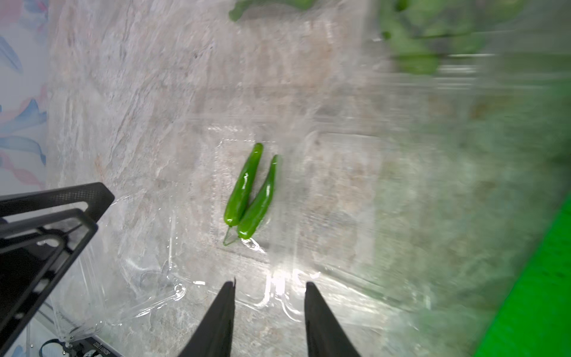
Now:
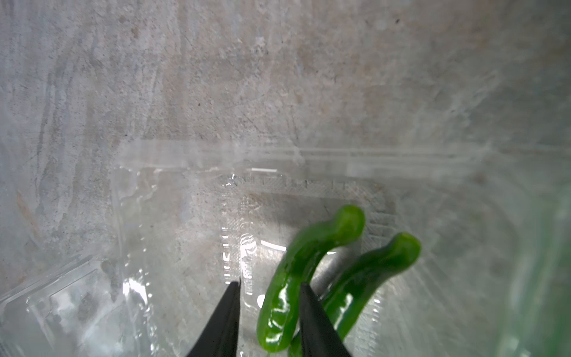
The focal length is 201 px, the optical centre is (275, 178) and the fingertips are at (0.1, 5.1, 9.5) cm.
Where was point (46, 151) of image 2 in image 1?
[124, 130]
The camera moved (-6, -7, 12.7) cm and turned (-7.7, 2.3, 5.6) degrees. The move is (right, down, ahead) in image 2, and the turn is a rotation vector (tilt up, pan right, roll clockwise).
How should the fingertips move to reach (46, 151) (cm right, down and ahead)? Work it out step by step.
In image 1: (124, 130)
Lens distortion: small
Without the rotation = (124, 130) rotated by (7.7, -2.3, -5.6) degrees = (99, 115)
Disparity in x = 99 − 46 = 53 px
Pixels from centre = 99 − 275 = -176 px
Depth = (focal length × move right − pixels from centre × move ahead) / disparity = (201 × (-6) − (-176) × 12.7) / 53 = (-1206 − (-2235.2)) / 53 = 1029.2 / 53 = 19.4 cm
Right of the camera ≈ -22.3 cm
Down from the camera ≈ -2.5 cm
From the fingertips = (right, down, depth) − fingertips = (-22.3, -2.5, 19.4) − (0.1, 5.1, 9.5) = (-22.4, -7.6, 9.9) cm
Is that point where the fingertips would close? no
